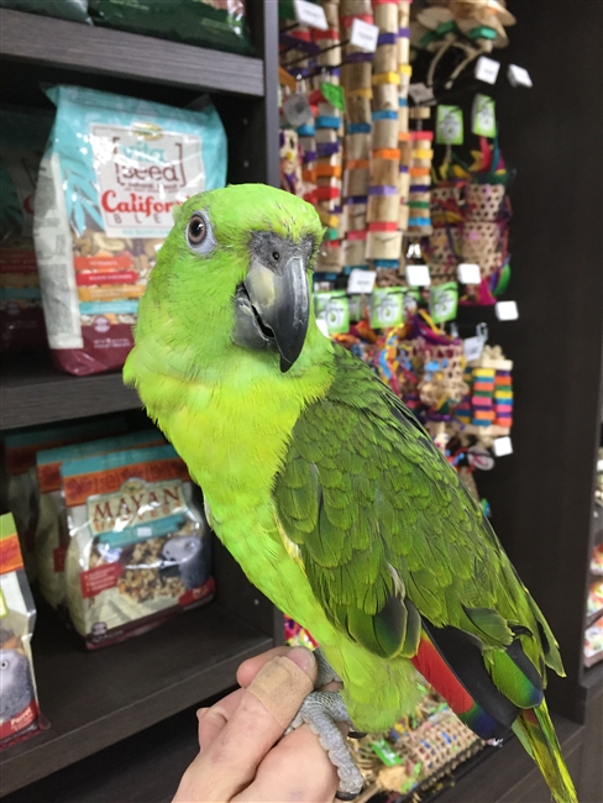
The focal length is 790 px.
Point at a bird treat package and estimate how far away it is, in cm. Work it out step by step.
Pixel: (111, 213)
Edges: (64, 368), (146, 101)
Apparent size = √((146 − 64)² + (368 − 101)²) = 279 px
Physical size ≈ 27.0 cm
Distance = focal length × physical size ÷ apparent size = 790 × 27.0 ÷ 279 = 76.5 cm
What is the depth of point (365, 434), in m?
0.653
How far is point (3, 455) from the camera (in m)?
0.937
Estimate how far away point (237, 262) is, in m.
0.590
